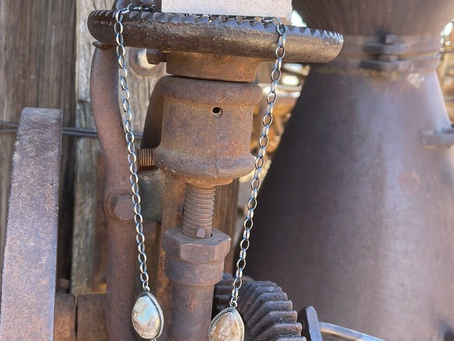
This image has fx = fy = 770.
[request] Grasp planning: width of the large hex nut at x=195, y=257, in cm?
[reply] 2.9 cm
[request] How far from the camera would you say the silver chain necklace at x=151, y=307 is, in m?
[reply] 0.387 m
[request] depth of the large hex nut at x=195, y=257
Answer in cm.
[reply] 38.7 cm
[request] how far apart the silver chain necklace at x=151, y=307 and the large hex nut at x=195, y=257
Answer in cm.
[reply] 3.3 cm
